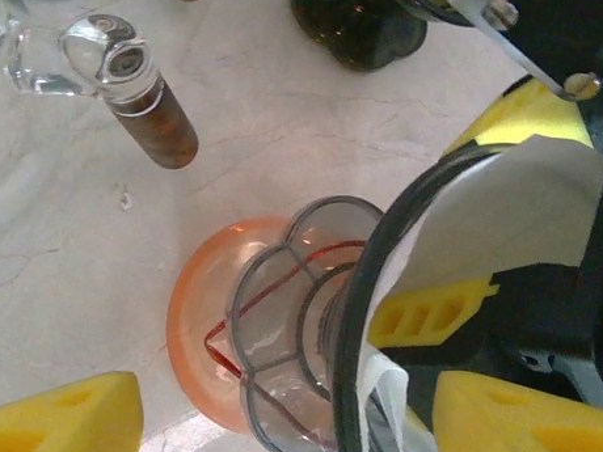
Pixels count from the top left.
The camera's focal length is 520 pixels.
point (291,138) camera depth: 0.281 m
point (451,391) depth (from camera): 0.086 m
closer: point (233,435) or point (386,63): point (233,435)
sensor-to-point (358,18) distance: 0.285 m
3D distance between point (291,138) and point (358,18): 0.078 m
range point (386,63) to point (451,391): 0.250 m
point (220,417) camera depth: 0.251 m
